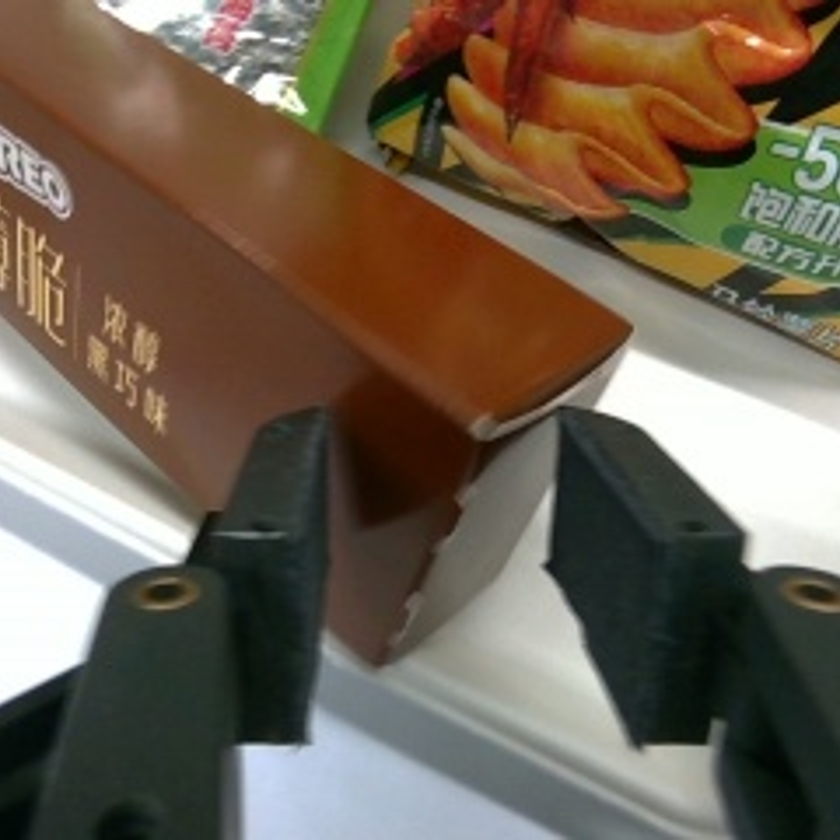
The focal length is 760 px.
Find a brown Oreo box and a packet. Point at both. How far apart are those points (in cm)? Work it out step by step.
Brown Oreo box: pixel (232, 278), depth ≈ 10.0 cm
Packet: pixel (740, 131), depth ≈ 15.1 cm
Offset in the image plane ≈ 9.9 cm
Depth offset = 15.1 − 10.0 = 5.1 cm
Total distance = √(offset in the image plane² + depth offset²) = √(9.9² + 5.1²) = 11.1 cm
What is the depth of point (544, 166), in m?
0.18
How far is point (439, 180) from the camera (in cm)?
22.1
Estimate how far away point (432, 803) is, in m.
0.14
